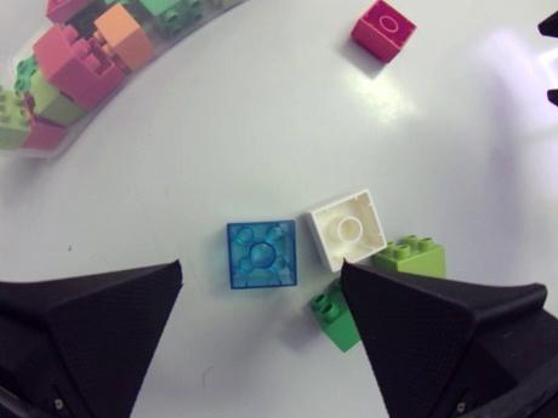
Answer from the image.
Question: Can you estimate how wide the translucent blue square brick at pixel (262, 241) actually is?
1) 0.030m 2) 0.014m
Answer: 1

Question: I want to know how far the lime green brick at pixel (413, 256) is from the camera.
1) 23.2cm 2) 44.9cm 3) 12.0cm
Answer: 3

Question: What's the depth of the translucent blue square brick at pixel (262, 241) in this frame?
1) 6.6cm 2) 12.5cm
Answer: 2

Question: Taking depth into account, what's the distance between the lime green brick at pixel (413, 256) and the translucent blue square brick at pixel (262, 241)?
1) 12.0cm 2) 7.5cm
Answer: 2

